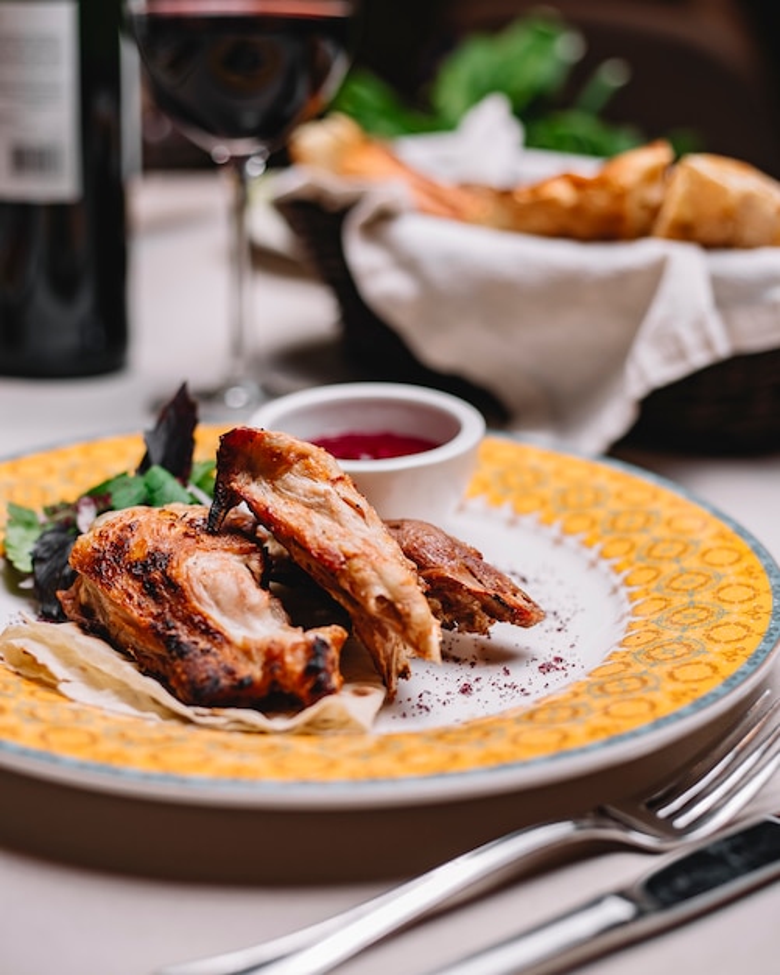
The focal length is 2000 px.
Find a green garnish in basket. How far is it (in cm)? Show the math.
Pixel: (516, 77)
Opposite edges: (341, 89), (693, 139)
Span in pixels = sqrt((693 - 341)**2 + (139 - 89)**2) = 356 px
Physical span ~ 19.8 cm
Distance from the camera = focal length * physical span / span in pixels = 2000 * 19.8 / 356 = 111.2 cm
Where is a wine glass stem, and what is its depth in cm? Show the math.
Pixel: (242, 273)
Opposite edges: (238, 404), (242, 158)
Span in pixels = sqrt((242 - 238)**2 + (404 - 158)**2) = 246 px
Physical span ~ 10.4 cm
Distance from the camera = focal length * physical span / span in pixels = 2000 * 10.4 / 246 = 84.6 cm
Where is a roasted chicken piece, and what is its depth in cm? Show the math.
Pixel: (195, 611)
Opposite edges: (77, 539), (338, 689)
Span in pixels = sqrt((338 - 77)**2 + (689 - 539)**2) = 301 px
Physical span ~ 8.6 cm
Distance from the camera = focal length * physical span / span in pixels = 2000 * 8.6 / 301 = 57.1 cm
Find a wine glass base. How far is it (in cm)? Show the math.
Pixel: (231, 401)
Opposite edges: (198, 407), (268, 393)
Span in pixels = sqrt((268 - 198)**2 + (407 - 393)**2) = 71 px
Physical span ~ 3.0 cm
Distance from the camera = focal length * physical span / span in pixels = 2000 * 3.0 / 71 = 84.5 cm
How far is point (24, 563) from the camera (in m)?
0.639
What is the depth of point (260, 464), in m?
0.593
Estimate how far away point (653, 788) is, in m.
0.542
